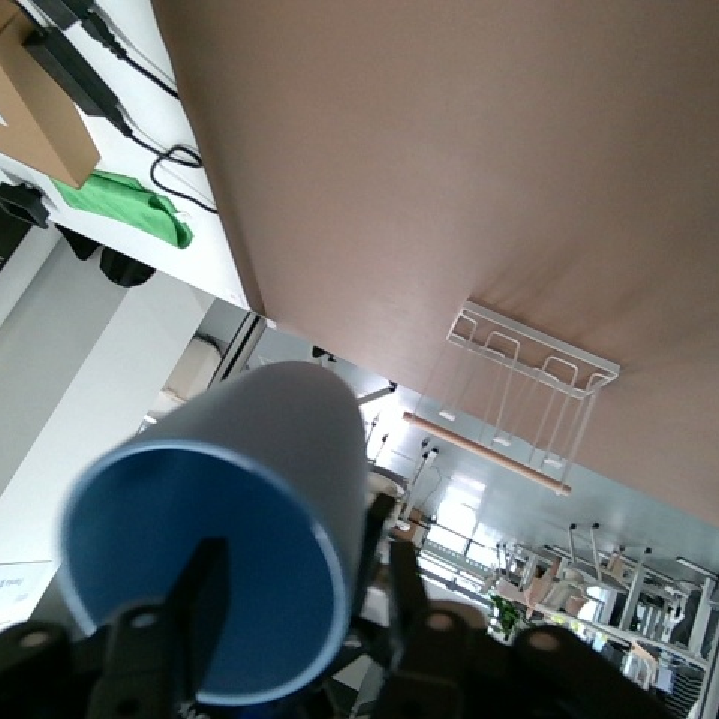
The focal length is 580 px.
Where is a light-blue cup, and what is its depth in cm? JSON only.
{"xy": [256, 465], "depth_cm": 14.1}
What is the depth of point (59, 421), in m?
2.589
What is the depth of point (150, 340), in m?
3.062
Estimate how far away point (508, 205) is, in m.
0.587
